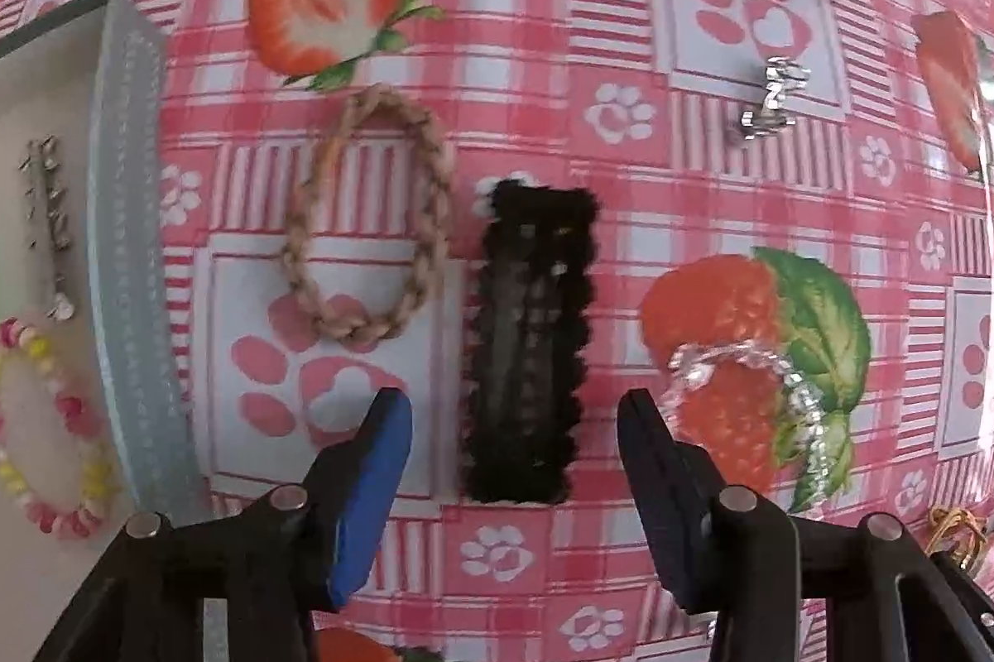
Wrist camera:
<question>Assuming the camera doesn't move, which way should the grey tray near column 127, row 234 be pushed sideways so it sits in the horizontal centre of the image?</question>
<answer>right</answer>
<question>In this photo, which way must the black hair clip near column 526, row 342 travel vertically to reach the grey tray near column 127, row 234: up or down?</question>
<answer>up</answer>
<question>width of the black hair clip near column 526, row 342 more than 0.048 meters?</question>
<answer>no</answer>
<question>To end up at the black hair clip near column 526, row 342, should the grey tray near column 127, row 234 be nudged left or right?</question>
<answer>right</answer>
